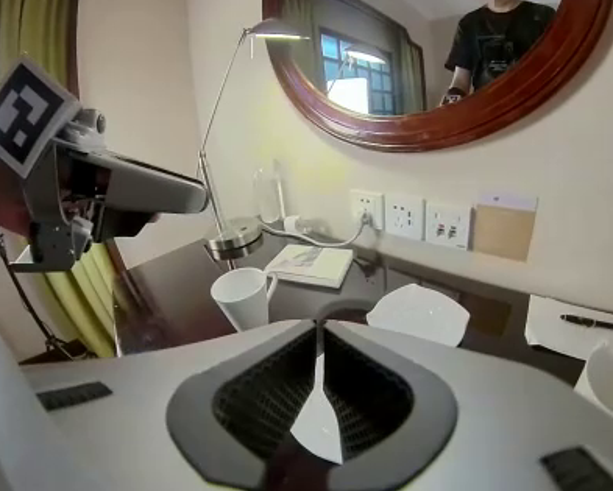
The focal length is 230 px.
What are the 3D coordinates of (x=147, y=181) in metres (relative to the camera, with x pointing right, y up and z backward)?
(-0.109, 0.039, -0.141)

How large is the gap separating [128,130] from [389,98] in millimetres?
1191

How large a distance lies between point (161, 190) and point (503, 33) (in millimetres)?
463

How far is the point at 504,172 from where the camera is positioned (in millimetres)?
290

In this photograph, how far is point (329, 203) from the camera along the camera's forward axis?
2.054 feet

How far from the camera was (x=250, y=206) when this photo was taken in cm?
98.4

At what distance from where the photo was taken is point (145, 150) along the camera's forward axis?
3.261 ft

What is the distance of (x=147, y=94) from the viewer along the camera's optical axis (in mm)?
899

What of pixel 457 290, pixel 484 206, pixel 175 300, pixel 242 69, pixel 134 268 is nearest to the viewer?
pixel 484 206

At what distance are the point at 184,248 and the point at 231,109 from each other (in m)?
0.577

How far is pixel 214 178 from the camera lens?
121.9 cm

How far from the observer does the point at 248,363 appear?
0.258 ft

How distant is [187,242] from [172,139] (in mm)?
572

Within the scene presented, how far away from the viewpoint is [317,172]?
613 millimetres

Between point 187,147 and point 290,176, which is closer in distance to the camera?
point 290,176

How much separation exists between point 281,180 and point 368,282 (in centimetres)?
46.1

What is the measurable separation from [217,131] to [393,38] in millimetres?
923

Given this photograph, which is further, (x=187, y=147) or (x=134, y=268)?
(x=187, y=147)

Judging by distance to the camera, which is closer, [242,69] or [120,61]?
[242,69]

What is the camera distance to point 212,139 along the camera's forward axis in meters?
1.067

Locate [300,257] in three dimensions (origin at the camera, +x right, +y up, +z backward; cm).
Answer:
(-1.4, -2.9, -54.6)

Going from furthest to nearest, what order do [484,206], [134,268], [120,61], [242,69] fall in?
1. [120,61]
2. [242,69]
3. [134,268]
4. [484,206]

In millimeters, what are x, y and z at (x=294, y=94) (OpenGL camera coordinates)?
(-38, 389, -528)
